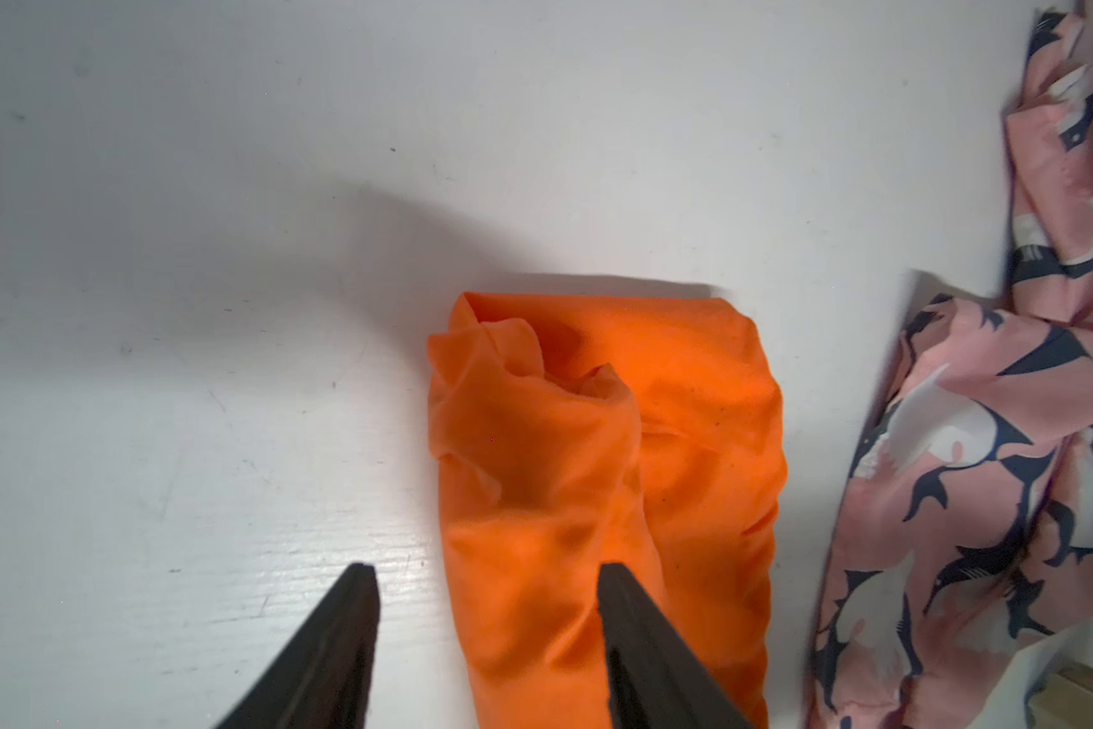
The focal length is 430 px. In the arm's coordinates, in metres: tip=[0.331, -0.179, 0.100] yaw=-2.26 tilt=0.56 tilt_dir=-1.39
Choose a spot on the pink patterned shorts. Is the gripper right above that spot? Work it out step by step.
Pink patterned shorts: at (979, 493)
Where the gripper would land: (416, 462)
Gap right in the image ≈ 0.391 m
Gap up in the image ≈ -0.064 m
Image right, in the arm's axes = (cos(yaw), sin(yaw)) = (cos(-2.26), sin(-2.26)) = (-0.636, -0.772)
Image up, in the arm's axes = (-sin(yaw), cos(yaw)) = (0.772, -0.636)
Move = gap right × image right + gap up × image up = 0.391 × (-0.636, -0.772) + (-0.064) × (0.772, -0.636) = (-0.298, -0.261) m
Target = tip + move = (0.331, -0.179) + (-0.298, -0.261) = (0.033, -0.440) m
Distance to move = √((-0.298)² + (-0.261)²) = 0.396 m
Lined up (within 0.02 m)? 0.396 ≥ 0.02, so no
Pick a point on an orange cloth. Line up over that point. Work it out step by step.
Orange cloth: at (614, 440)
Where the gripper would land: (416, 462)
Gap right in the image ≈ 0.057 m
Gap up in the image ≈ 0.016 m
Image right, in the arm's axes = (cos(yaw), sin(yaw)) = (cos(-2.26), sin(-2.26)) = (-0.636, -0.772)
Image up, in the arm's axes = (-sin(yaw), cos(yaw)) = (0.772, -0.636)
Move = gap right × image right + gap up × image up = 0.057 × (-0.636, -0.772) + 0.016 × (0.772, -0.636) = (-0.024, -0.054) m
Target = tip + move = (0.331, -0.179) + (-0.024, -0.054) = (0.307, -0.233) m
Distance to move = √((-0.024)² + (-0.054)²) = 0.059 m
Lined up already (within 0.02 m)? 0.059 ≥ 0.02, so no
